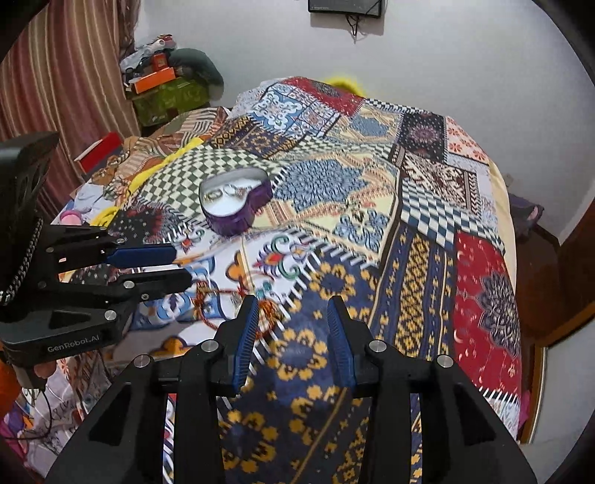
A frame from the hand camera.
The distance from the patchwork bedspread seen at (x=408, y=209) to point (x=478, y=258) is 12 cm.
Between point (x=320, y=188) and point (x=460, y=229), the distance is 21 cm.
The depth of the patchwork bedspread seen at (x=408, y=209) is 25 cm.
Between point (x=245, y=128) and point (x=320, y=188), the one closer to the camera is point (x=320, y=188).
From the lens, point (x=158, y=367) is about 7 cm away.
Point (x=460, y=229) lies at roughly 25 cm from the camera.
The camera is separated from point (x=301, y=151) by 46 cm.
